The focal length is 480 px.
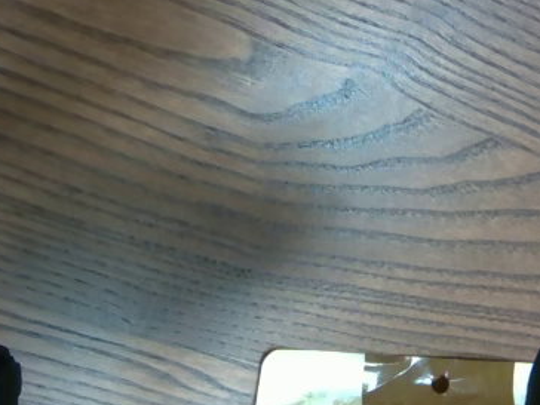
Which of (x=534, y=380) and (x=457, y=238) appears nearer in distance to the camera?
(x=534, y=380)

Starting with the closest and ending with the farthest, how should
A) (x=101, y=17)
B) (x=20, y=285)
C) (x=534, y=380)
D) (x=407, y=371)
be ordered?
1. (x=534, y=380)
2. (x=101, y=17)
3. (x=20, y=285)
4. (x=407, y=371)

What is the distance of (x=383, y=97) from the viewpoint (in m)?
0.178

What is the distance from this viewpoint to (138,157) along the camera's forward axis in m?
0.174

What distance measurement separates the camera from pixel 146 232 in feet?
0.595

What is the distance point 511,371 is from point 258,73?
0.170 metres

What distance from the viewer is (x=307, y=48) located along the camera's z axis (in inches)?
6.73

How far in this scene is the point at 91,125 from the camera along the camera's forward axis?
0.169 m

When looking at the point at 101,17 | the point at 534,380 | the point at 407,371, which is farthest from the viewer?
the point at 407,371

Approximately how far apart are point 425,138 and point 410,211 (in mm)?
29

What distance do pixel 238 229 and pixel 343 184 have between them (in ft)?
0.144

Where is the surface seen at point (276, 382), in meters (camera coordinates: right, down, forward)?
(0.003, 0.075, 0.202)

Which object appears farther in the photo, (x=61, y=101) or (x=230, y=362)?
(x=230, y=362)

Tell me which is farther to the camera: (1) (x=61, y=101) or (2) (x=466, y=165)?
(2) (x=466, y=165)

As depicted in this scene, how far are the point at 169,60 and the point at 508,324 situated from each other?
0.583 ft

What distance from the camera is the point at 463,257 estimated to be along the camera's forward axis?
0.654 ft

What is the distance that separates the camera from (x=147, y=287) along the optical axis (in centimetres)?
18.7

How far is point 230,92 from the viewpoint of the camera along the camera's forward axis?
0.172 meters

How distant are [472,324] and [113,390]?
0.154 m

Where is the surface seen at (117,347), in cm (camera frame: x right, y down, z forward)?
(-6.1, 5.8, 19.2)

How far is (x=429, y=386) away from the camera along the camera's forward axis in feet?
0.687

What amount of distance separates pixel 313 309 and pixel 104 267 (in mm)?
84

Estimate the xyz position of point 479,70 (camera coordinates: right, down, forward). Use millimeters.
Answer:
(78, -49, 180)
